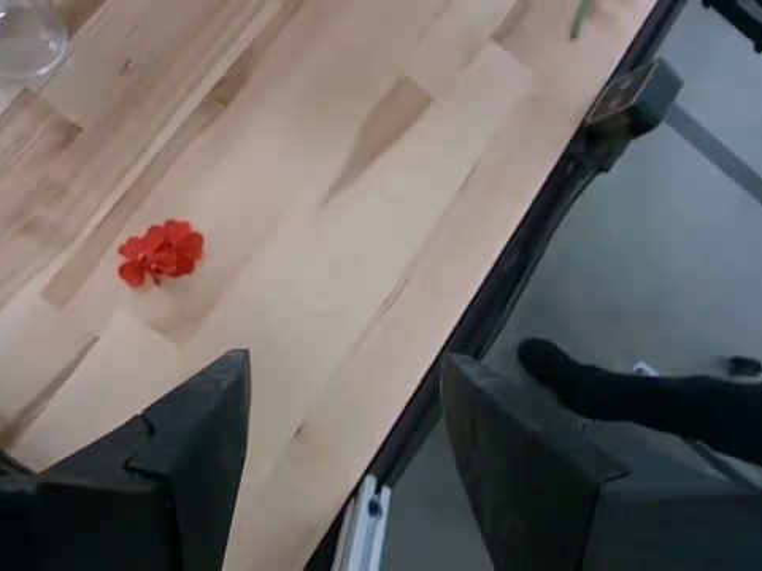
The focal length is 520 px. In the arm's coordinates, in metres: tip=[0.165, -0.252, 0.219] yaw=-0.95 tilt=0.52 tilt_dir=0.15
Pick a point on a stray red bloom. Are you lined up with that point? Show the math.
Stray red bloom: at (164, 254)
Going straight down, the gripper lands at: (234, 359)
Offset right in the picture: about -0.044 m
Offset up in the picture: about 0.064 m
Picture right, in the arm's axes = (cos(yaw), sin(yaw)) = (cos(-0.95), sin(-0.95)) = (0.582, -0.813)
Picture up, in the arm's axes = (-sin(yaw), cos(yaw)) = (0.813, 0.582)
Move = offset right * picture right + offset up * picture up = -0.044 * (0.582, -0.813) + 0.064 * (0.813, 0.582) = (0.026, 0.073) m
Goal = tip + move = (0.165, -0.252) + (0.026, 0.073) = (0.191, -0.179) m
Distance to move = sqrt(0.026^2 + 0.073^2) = 0.077 m
Lined up (within 0.02 m)? 0.077 >= 0.02, so no
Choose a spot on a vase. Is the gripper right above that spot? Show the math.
Vase: at (15, 29)
Going straight down, the gripper lands at: (234, 359)
Offset right in the picture: about -0.139 m
Offset up in the picture: about 0.206 m
Picture right, in the arm's axes = (cos(yaw), sin(yaw)) = (cos(-0.95), sin(-0.95)) = (0.582, -0.813)
Picture up, in the arm's axes = (-sin(yaw), cos(yaw)) = (0.813, 0.582)
Move = offset right * picture right + offset up * picture up = -0.139 * (0.582, -0.813) + 0.206 * (0.813, 0.582) = (0.087, 0.233) m
Goal = tip + move = (0.165, -0.252) + (0.087, 0.233) = (0.252, -0.019) m
Distance to move = sqrt(0.087^2 + 0.233^2) = 0.249 m
Lined up (within 0.02 m)? 0.249 >= 0.02, so no
